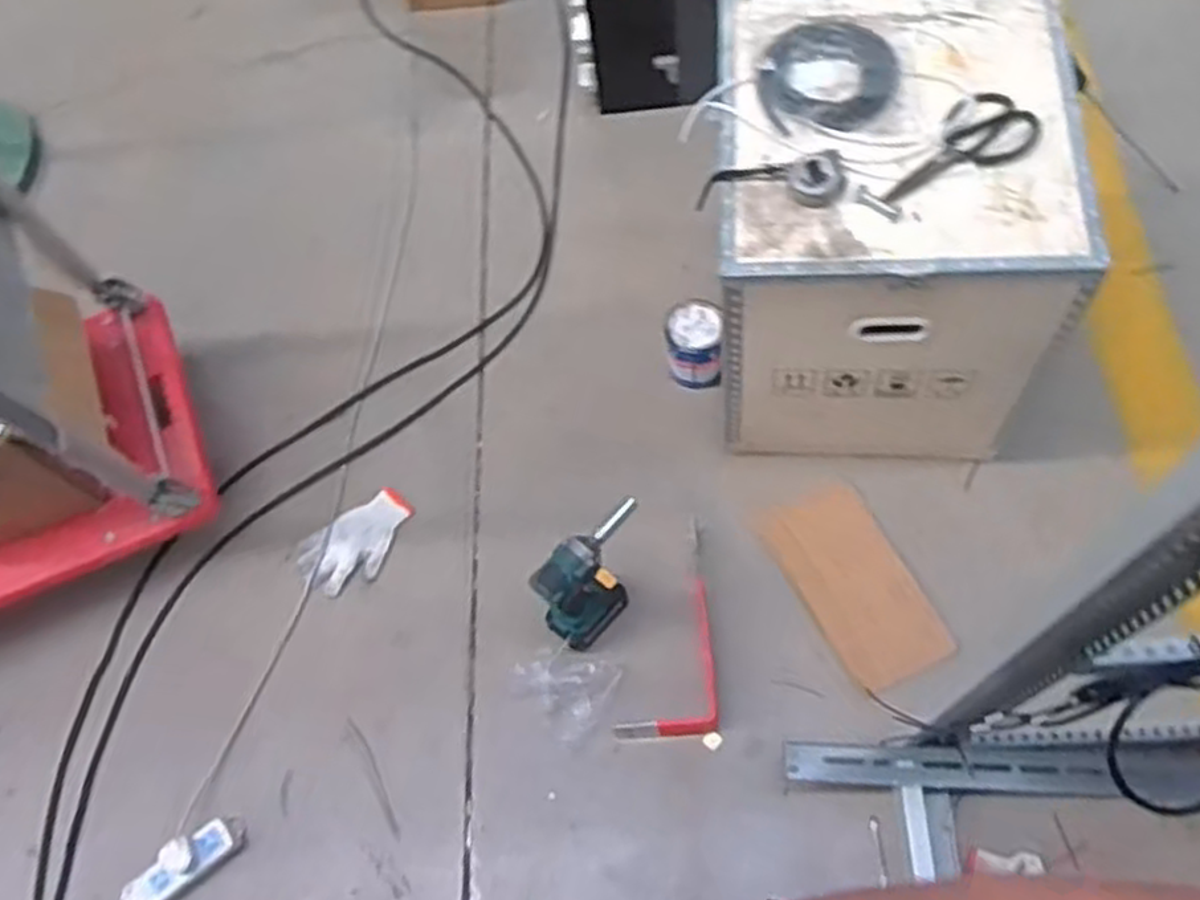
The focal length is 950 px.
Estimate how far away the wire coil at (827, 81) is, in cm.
127.4
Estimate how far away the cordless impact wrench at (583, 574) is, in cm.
147.0
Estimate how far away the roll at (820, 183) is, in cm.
121.5
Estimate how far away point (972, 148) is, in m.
1.22
